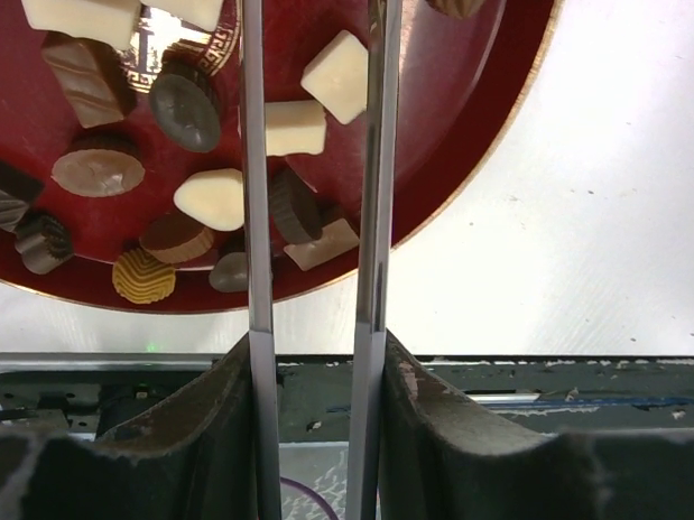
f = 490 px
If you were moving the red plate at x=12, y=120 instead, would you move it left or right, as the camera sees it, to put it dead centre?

Right

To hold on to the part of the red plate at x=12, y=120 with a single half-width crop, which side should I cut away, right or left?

Right

